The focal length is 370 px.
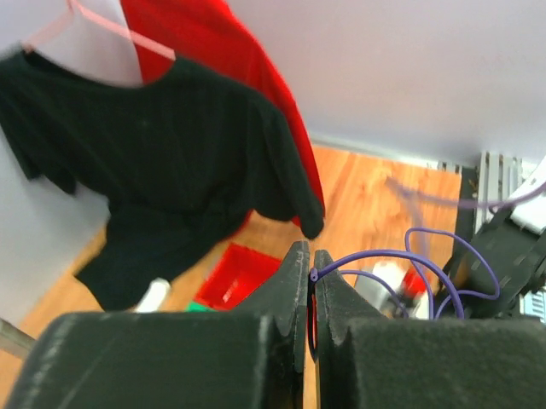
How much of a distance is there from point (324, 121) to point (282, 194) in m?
0.463

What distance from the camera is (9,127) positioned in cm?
58.2

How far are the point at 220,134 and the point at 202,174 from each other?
10.0cm

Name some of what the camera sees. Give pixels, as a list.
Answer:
- thin purple cable [423, 256]

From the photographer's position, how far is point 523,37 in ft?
2.014

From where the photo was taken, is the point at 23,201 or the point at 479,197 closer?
the point at 23,201

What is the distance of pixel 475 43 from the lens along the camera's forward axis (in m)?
0.657

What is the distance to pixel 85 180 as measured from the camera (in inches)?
27.01

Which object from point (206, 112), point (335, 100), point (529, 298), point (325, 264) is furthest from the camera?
point (335, 100)

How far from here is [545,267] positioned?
0.362 m

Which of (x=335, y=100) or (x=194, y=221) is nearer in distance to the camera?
(x=194, y=221)

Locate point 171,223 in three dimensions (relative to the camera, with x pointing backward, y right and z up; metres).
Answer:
(-0.733, -0.193, -0.037)

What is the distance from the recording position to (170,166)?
588 mm

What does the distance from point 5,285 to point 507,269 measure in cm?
74.6

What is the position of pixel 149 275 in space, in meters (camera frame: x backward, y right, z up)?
(-0.694, -0.221, -0.129)

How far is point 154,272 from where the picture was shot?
696mm

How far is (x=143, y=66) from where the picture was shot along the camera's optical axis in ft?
2.468

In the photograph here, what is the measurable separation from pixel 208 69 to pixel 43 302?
560mm
